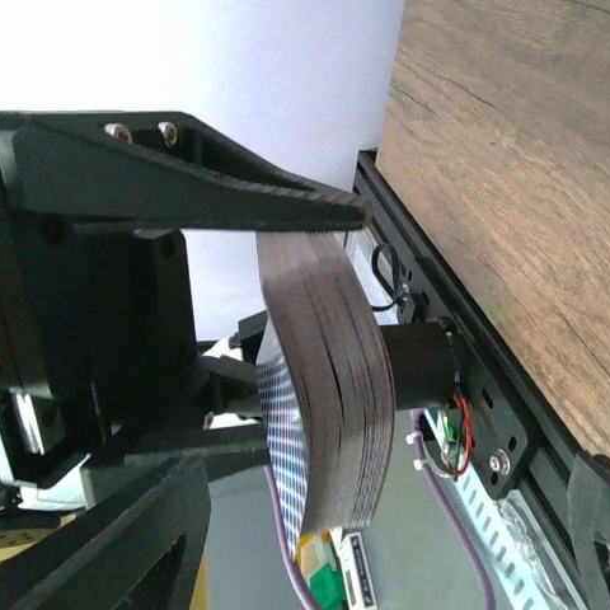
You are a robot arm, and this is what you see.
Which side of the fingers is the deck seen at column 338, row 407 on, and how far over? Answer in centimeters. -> left 1.0
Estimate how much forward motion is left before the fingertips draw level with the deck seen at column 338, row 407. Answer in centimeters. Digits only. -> 0.6
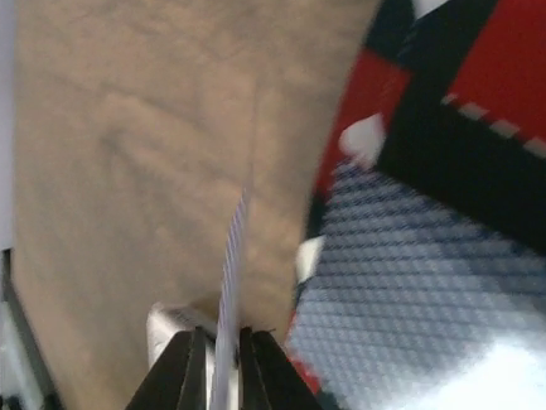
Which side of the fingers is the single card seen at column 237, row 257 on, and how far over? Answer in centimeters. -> right 0.6
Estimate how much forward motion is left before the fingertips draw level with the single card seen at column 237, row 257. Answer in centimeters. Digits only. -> 8.2
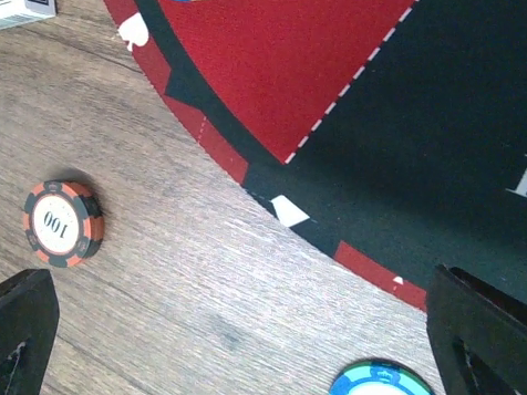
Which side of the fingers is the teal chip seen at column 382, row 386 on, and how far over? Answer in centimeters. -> right 5.0
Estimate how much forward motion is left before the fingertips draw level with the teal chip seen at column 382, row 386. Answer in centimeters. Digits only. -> 2.8
